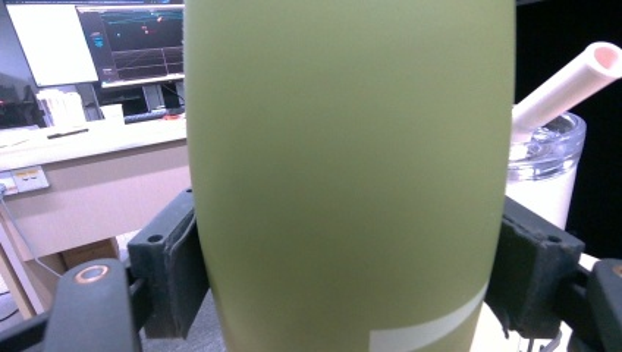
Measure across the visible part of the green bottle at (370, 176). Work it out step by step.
True size: about 6.1 cm
Edges: (192, 176), (503, 176)
Size in pixels = 503 - 192 = 311 px
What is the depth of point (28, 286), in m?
1.230
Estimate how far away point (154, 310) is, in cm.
7.0
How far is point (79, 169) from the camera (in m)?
1.192
